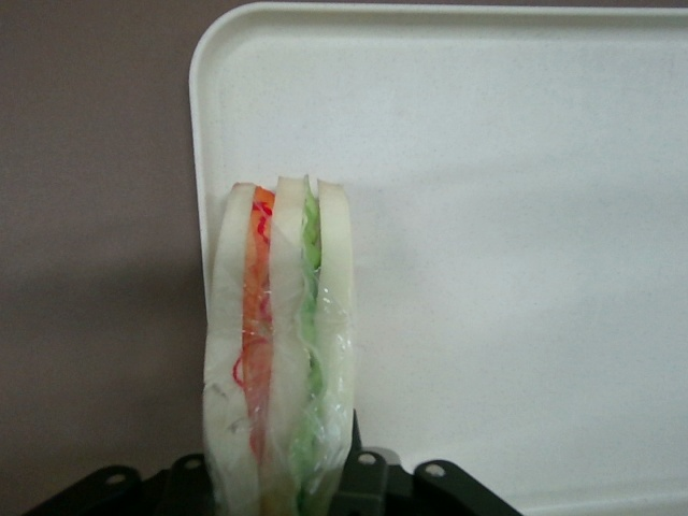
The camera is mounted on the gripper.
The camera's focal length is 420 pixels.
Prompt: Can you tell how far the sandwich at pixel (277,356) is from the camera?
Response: 0.123 m.

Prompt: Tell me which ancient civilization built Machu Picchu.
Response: Machu Picchu was built by the Inca civilization in the 15th century.

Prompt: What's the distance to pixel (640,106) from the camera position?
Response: 0.221 m.

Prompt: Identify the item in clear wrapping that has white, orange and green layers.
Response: A wrapped sandwich.

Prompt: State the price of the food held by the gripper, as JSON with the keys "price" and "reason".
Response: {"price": null, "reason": "The photo shows no price, so it can't be told."}

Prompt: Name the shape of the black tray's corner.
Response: Rounded, but the tray is white.

